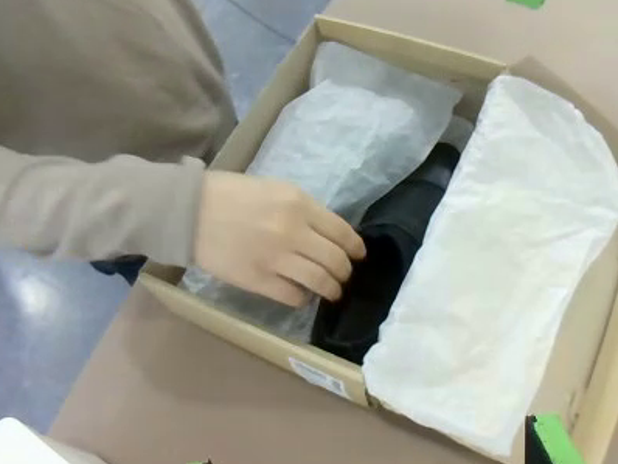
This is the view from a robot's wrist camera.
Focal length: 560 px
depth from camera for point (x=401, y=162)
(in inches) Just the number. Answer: 19.2
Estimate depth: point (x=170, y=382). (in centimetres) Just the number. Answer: 53.1
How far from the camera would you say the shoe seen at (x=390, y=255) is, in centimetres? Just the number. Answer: 45.9
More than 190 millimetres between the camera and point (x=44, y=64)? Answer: Yes.
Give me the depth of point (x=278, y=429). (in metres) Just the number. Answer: 0.494
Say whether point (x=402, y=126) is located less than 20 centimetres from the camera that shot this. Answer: No.
